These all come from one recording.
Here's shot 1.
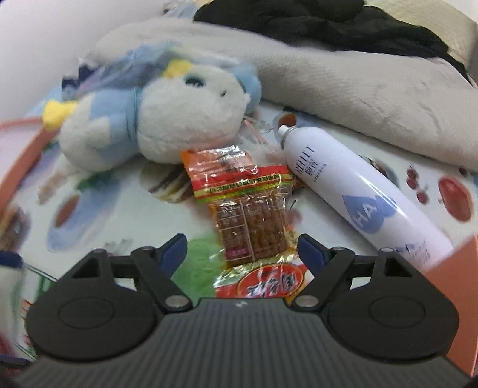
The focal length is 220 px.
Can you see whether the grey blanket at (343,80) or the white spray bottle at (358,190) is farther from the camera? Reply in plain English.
Probably the grey blanket.
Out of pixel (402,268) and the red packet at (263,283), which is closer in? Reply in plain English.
Closer: pixel (402,268)
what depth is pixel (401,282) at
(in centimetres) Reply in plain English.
The depth is 5.5 cm.
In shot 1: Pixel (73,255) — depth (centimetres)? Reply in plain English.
I'd say 19.0 cm.
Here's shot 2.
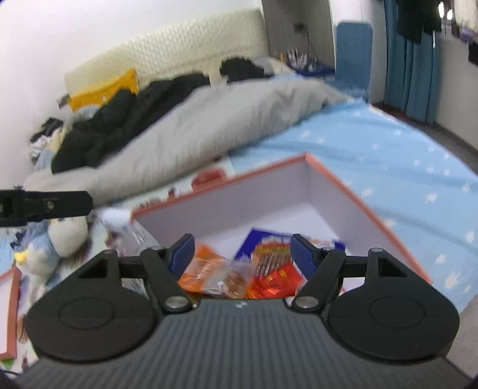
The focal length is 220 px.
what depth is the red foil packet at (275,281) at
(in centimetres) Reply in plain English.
Maybe 29.5 cm.
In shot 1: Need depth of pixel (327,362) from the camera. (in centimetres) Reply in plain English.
Depth: 3.3 cm.
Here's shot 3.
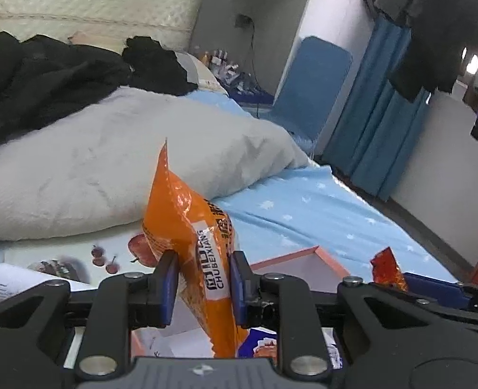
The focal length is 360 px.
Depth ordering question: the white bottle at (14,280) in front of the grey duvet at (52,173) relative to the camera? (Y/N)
Y
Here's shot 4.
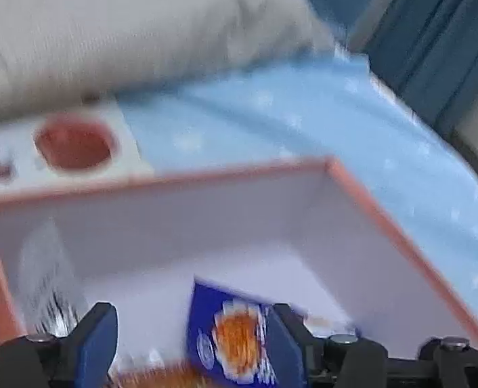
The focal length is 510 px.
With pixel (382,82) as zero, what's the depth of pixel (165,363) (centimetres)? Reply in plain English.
My estimate is -213.1 cm.
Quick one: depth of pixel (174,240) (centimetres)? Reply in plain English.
Estimated at 44.7 cm.
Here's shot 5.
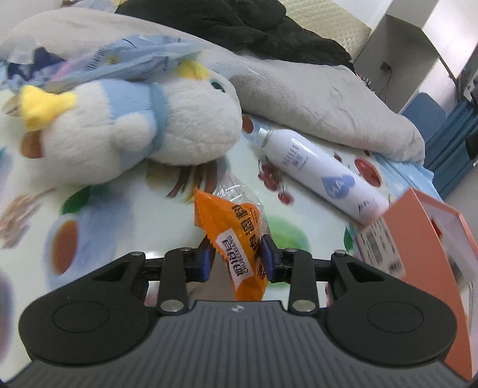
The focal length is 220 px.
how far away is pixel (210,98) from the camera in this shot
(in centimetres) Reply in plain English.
Maybe 20.2 cm.
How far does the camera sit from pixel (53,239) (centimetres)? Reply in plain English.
The depth is 14.3 cm.
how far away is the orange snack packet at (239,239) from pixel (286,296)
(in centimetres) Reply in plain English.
About 11.4 cm, straight-line.
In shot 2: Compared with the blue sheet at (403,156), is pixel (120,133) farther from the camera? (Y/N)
Y
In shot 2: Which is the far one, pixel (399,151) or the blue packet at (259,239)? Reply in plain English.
Pixel (399,151) sits farther back.
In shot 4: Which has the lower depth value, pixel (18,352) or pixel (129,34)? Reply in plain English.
That's pixel (18,352).
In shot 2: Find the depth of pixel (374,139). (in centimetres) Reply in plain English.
58.8 cm.
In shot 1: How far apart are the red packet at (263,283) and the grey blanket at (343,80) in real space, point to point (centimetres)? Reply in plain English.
Around 30.8 cm.
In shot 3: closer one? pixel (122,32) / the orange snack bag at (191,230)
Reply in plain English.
The orange snack bag at (191,230) is closer.
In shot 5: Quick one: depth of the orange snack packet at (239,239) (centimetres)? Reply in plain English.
The camera is 12.8 cm from the orange snack packet at (239,239).
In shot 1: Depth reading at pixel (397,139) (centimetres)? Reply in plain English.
Maybe 29.0 cm.
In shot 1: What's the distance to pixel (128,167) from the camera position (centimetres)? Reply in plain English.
Close to 26.9 cm.
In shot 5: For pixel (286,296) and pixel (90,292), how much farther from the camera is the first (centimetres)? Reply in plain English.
Looks like 14.1 cm.
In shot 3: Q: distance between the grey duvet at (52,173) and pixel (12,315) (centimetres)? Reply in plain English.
Somewhere around 56.3 cm.
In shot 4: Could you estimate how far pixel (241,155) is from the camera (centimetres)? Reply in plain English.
Close to 64.5 cm.
